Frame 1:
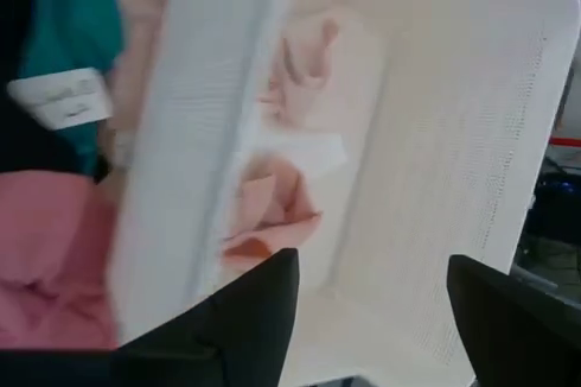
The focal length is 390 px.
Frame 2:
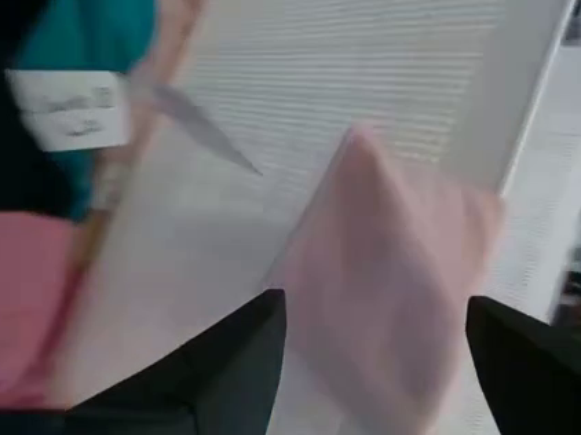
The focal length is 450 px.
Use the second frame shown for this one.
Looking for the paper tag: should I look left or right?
left

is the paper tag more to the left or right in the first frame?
left

